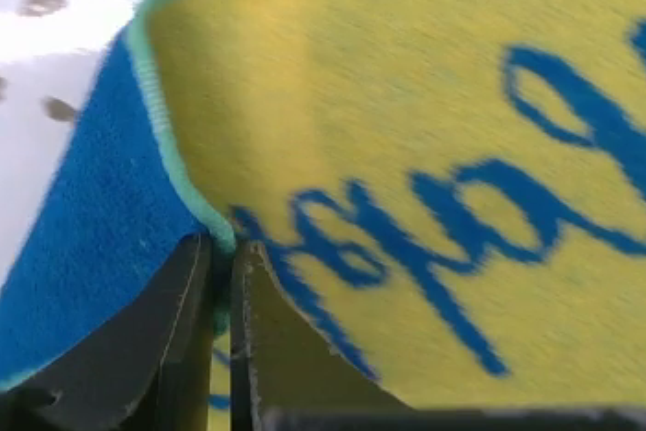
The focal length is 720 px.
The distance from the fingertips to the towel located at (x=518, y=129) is 67mm.
